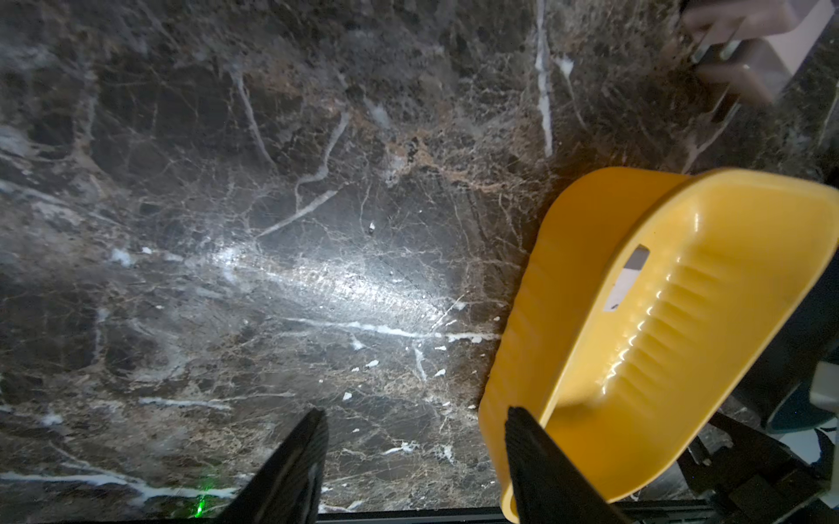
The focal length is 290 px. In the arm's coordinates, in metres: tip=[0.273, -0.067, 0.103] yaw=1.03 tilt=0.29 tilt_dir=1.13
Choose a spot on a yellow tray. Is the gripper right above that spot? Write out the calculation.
Yellow tray: pixel (622, 363)
Where the gripper would land: (370, 281)
Offset right in the image ≈ 0.219 m
Offset up in the image ≈ -0.108 m
Image right, in the arm's axes = (cos(yaw), sin(yaw)) = (cos(1.03), sin(1.03)) = (0.515, 0.857)
Image up, in the arm's axes = (-sin(yaw), cos(yaw)) = (-0.857, 0.515)
Move = offset right · image right + offset up · image up = 0.219 · (0.515, 0.857) + (-0.108) · (-0.857, 0.515) = (0.205, 0.132) m
Target = tip + move = (0.273, -0.067) + (0.205, 0.132) = (0.478, 0.065) m
Length of the move = √(0.205² + 0.132²) = 0.244 m
Lined up (within 0.02 m)? 0.244 ≥ 0.02, so no
